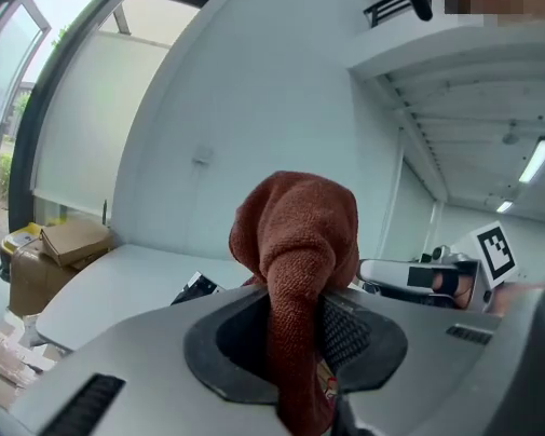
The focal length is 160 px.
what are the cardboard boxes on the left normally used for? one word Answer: Storage
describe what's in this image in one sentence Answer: A gripper's dark jaws hold up a bunched fabric item in a white-walled room, with a white table and cardboard boxes to the left and another device with a black-and-white square marker on the right.
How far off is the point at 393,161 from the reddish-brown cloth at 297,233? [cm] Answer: 212.5
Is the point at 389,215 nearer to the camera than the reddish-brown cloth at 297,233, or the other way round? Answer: reddish-brown cloth at 297,233
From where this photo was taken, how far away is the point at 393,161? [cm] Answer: 154.3
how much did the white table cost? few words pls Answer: Can't tell from the photo.
